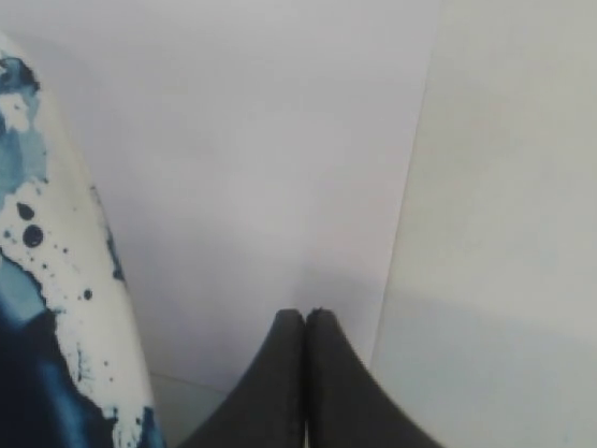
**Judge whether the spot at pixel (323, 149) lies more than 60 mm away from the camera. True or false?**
True.

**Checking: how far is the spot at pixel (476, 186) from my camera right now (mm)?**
It's 150 mm away.

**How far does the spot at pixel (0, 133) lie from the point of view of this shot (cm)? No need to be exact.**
Estimated at 12 cm.

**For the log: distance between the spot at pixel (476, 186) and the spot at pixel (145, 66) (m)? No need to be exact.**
0.10 m or so.

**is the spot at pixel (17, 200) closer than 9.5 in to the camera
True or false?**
True.

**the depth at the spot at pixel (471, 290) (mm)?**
140 mm from the camera.

